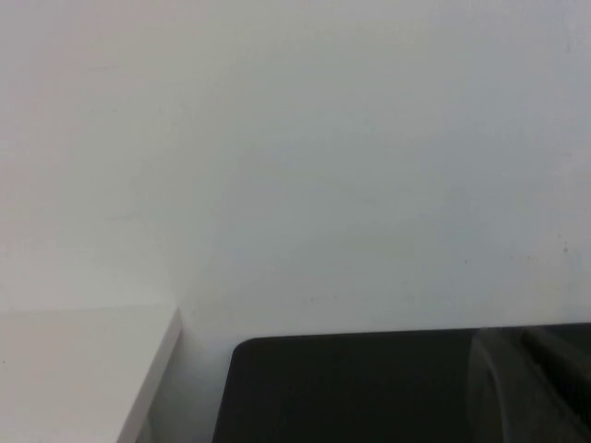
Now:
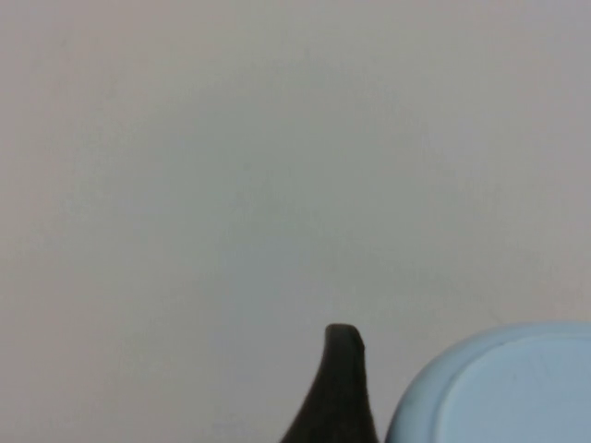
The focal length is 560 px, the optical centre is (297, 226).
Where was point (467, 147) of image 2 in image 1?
out of view
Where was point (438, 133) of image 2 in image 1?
out of view
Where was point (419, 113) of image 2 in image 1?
out of view
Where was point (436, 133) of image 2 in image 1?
out of view
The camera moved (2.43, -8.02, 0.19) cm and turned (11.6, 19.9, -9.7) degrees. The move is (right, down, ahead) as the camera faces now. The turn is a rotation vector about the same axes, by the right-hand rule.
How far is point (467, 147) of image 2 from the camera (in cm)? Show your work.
Match in image 1: out of view, so can't triangulate
Depth by eye ≈ 35.7 cm
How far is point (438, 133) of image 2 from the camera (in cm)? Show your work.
Match in image 1: out of view, so can't triangulate
Depth by eye ≈ 35.9 cm
